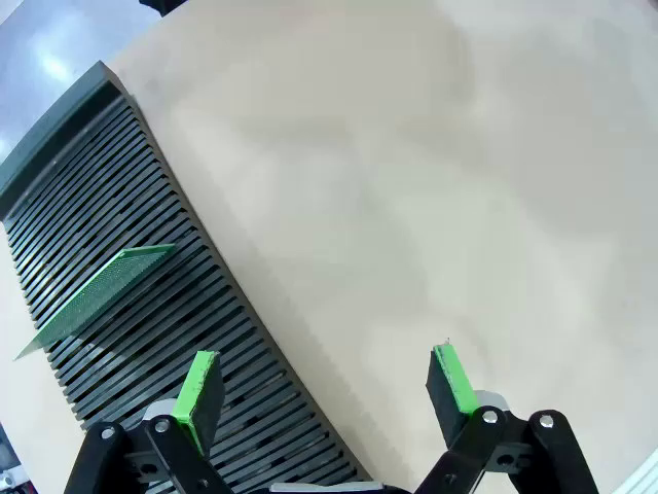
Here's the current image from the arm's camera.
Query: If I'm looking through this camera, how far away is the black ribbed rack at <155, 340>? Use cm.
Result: 23.2 centimeters
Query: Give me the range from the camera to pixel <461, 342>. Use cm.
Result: 23.4 centimeters
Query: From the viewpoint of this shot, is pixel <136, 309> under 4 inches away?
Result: no
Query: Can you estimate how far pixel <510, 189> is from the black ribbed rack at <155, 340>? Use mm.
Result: 270 millimeters
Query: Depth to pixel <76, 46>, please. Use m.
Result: 1.423 meters
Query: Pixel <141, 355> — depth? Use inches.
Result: 9.2 inches
